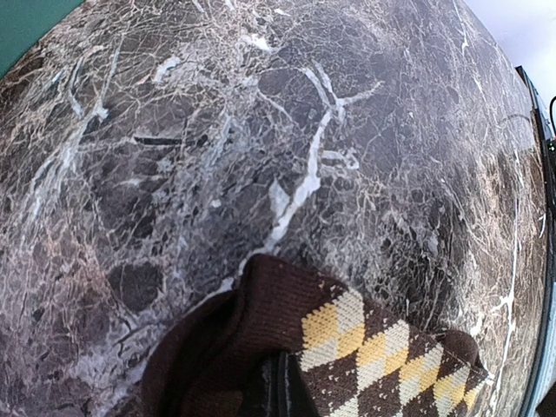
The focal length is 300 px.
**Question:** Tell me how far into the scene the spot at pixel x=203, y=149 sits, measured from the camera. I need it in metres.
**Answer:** 0.104 metres.

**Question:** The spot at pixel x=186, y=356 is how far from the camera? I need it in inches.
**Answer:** 3.2 inches.

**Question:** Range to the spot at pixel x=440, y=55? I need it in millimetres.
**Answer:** 204 millimetres.

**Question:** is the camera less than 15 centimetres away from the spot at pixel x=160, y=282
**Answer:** Yes.

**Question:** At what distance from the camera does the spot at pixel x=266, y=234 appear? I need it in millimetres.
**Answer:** 108 millimetres.

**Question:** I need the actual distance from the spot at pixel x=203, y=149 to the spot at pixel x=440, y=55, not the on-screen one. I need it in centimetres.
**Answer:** 22.5 centimetres.

